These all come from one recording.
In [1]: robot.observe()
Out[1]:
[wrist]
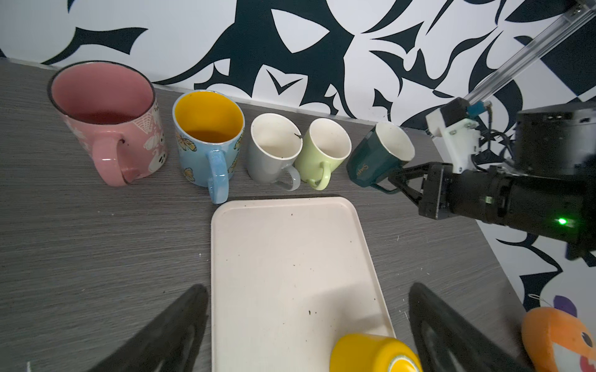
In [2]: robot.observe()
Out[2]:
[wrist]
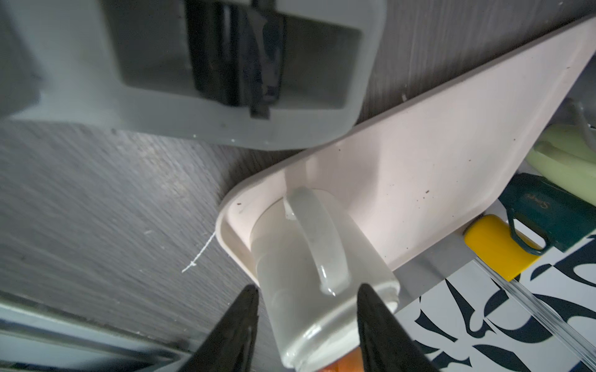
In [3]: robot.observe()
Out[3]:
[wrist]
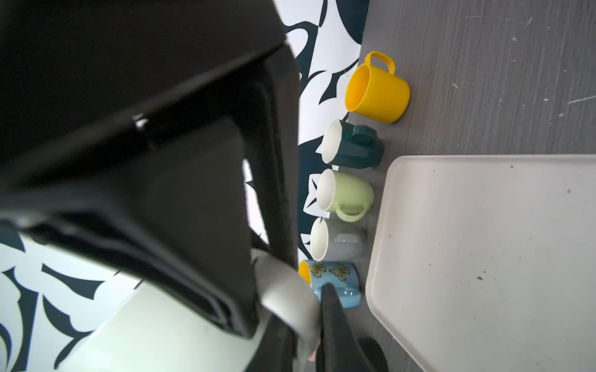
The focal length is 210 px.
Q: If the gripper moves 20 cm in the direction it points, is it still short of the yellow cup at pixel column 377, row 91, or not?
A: Yes
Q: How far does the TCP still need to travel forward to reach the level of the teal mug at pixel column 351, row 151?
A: 31.8 cm ahead.
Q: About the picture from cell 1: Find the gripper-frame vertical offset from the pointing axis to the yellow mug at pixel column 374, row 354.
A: I'd say 18.5 cm down.
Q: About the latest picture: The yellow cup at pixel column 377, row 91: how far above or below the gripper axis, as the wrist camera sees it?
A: 5.1 cm up in the wrist view.
